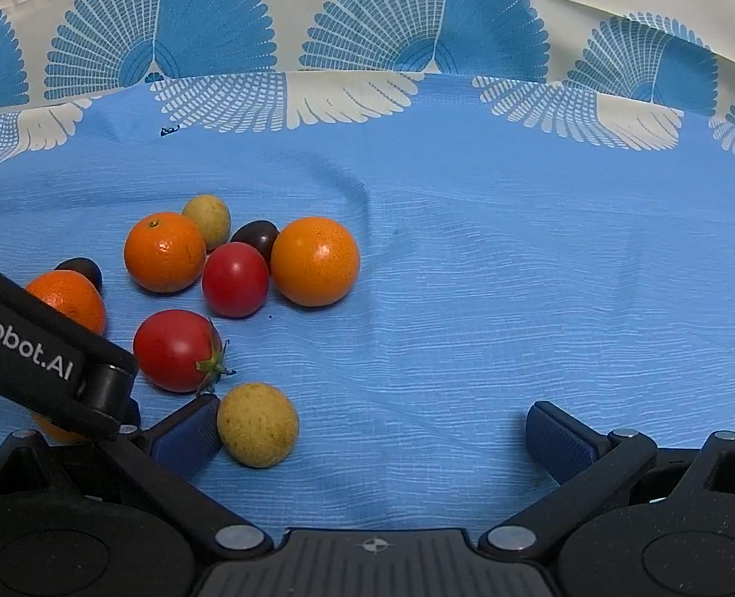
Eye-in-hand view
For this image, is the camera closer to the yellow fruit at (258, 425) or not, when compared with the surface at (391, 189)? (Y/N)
Y

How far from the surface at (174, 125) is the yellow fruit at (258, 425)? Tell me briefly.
It comes to 32 cm.

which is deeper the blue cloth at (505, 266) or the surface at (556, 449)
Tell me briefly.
It's the blue cloth at (505, 266).

